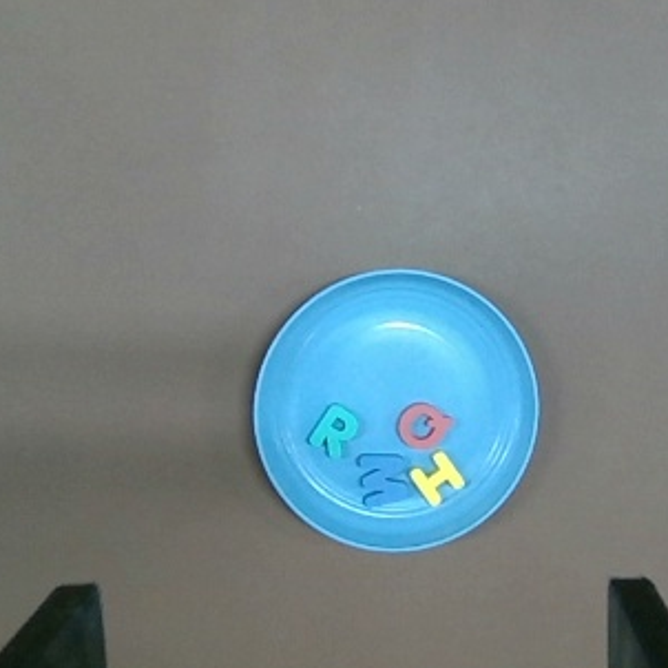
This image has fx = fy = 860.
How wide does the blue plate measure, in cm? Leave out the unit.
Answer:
19.6
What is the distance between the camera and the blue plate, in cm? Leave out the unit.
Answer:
61.0
